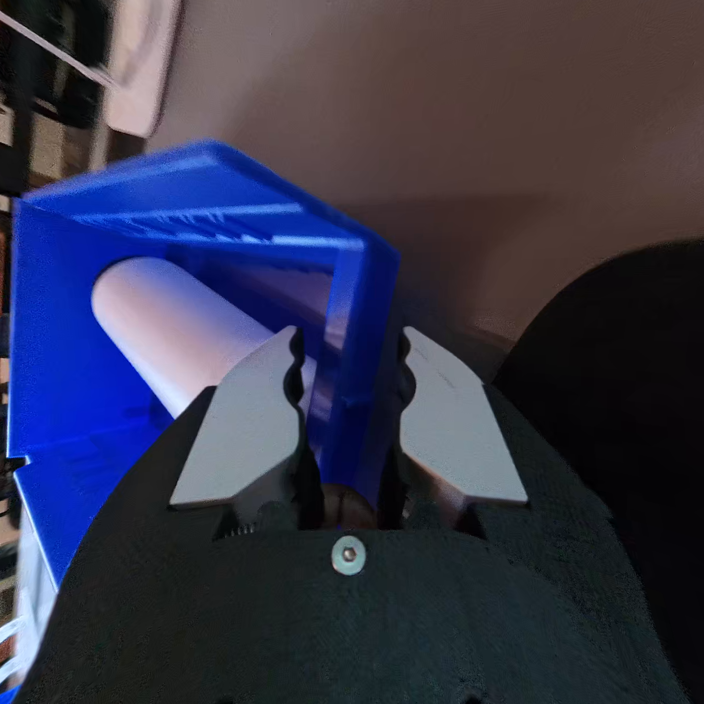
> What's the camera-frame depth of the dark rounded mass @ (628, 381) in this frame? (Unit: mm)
around 91 millimeters
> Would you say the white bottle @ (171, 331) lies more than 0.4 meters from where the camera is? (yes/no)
no
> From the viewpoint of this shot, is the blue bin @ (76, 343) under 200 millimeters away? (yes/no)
no
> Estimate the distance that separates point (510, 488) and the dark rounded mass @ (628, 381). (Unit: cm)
around 6.2 centimeters
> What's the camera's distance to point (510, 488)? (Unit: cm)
around 6.3 centimeters
